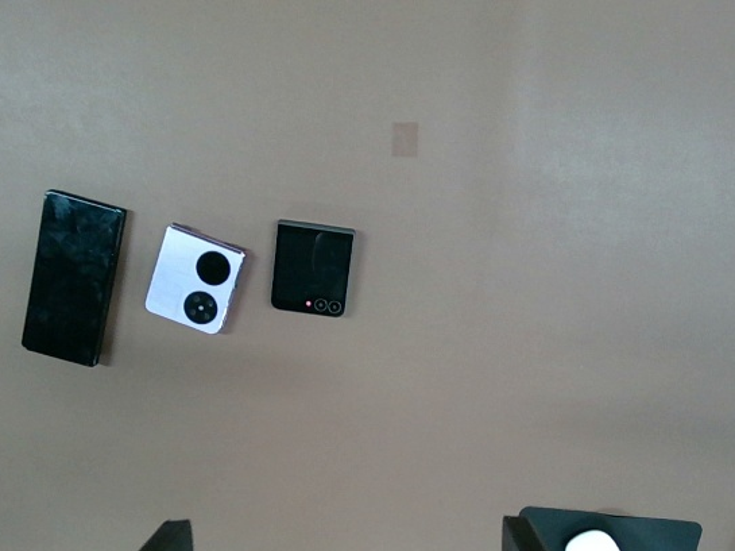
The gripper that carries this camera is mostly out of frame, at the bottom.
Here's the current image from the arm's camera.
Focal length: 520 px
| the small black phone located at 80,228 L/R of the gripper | left |
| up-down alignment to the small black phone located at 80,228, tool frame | 5 inches up |
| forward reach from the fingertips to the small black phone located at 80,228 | 13 inches |
